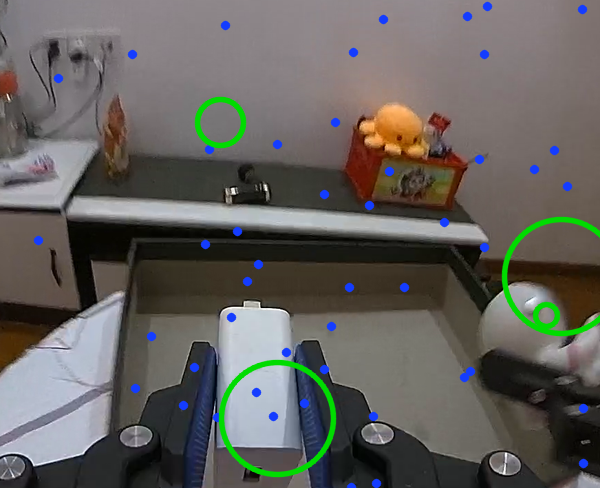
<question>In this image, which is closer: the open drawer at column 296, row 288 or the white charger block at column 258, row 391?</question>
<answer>white charger block</answer>
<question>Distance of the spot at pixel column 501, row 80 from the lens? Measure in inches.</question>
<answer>51.8</answer>
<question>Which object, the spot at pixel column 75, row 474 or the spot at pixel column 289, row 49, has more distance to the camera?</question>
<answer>spot at pixel column 289, row 49</answer>
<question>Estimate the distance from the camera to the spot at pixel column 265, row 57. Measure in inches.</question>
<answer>45.9</answer>
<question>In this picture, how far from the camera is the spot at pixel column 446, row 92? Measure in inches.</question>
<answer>51.8</answer>
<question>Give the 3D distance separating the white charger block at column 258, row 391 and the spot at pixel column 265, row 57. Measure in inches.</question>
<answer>47.7</answer>
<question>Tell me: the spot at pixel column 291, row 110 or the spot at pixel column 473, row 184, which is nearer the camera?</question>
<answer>spot at pixel column 291, row 110</answer>
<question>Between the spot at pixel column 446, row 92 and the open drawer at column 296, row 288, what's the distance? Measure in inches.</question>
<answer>47.7</answer>
